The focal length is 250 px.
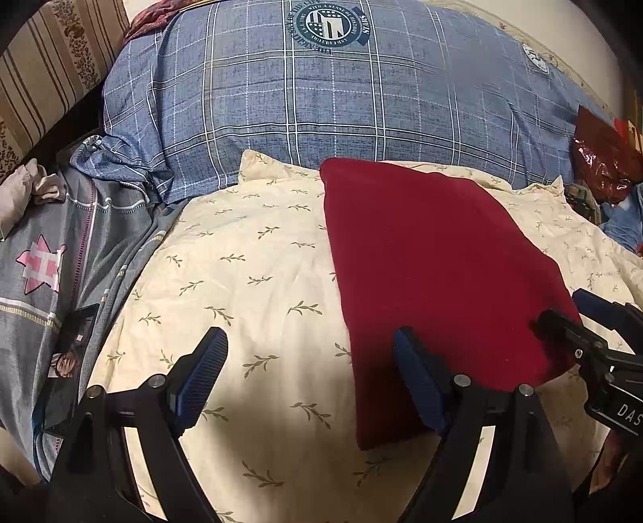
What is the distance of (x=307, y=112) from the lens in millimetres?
358

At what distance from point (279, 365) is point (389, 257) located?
98mm

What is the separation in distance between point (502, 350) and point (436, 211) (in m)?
0.122

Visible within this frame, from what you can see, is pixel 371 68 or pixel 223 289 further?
pixel 371 68

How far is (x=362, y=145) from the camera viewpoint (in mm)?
381

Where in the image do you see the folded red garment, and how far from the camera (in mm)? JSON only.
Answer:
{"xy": [433, 274], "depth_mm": 141}

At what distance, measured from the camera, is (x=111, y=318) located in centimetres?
18.5

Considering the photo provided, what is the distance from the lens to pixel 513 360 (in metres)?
0.097

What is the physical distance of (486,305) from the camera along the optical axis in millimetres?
121

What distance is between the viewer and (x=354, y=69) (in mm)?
336

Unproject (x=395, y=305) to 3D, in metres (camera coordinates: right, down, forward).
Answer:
(0.047, 0.024, 0.130)

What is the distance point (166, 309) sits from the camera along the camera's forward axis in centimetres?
18.4

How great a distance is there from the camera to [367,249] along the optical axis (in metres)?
0.163

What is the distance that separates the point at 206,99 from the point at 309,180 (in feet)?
0.822

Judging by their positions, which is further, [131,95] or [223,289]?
[131,95]

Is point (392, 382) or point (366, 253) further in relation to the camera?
point (366, 253)

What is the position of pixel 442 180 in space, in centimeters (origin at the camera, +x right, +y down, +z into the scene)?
(13.3, -8.4, 21.7)

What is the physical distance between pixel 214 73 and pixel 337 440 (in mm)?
534
